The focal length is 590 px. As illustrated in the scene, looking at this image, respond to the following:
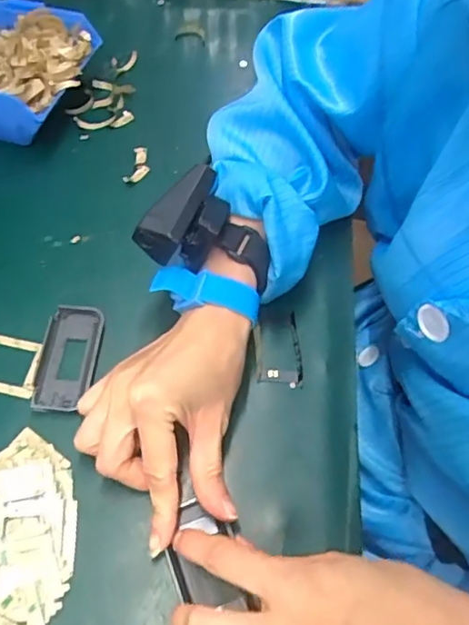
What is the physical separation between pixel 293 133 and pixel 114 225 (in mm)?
159

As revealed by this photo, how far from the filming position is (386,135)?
0.377 m

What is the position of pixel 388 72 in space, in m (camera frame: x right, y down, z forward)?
(0.095, -0.148, 0.355)

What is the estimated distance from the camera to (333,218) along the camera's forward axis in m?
0.446

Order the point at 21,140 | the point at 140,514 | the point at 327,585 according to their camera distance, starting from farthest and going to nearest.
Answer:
the point at 21,140, the point at 140,514, the point at 327,585

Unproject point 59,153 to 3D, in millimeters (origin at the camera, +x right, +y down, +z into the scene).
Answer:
(-156, -141, 501)

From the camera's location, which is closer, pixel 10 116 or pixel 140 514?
pixel 140 514

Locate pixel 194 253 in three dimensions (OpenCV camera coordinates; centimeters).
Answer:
(-2.6, -3.9, 38.1)

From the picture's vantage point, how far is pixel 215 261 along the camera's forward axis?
1.261ft

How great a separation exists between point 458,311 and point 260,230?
149mm

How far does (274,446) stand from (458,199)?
0.185 m

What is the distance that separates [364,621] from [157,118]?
16.66 inches

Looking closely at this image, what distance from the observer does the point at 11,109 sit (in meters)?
0.461

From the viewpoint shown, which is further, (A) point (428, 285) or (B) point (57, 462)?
(B) point (57, 462)

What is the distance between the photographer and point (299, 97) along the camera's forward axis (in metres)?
0.395

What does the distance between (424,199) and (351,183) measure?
126 millimetres

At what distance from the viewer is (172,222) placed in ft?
1.191

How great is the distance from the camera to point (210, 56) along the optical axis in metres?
0.584

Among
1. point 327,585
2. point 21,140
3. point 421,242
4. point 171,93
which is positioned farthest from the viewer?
point 171,93

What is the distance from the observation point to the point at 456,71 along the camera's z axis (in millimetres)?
315

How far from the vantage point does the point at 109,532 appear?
353 millimetres

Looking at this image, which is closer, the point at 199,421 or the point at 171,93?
the point at 199,421

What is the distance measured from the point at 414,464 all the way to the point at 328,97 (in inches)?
9.85
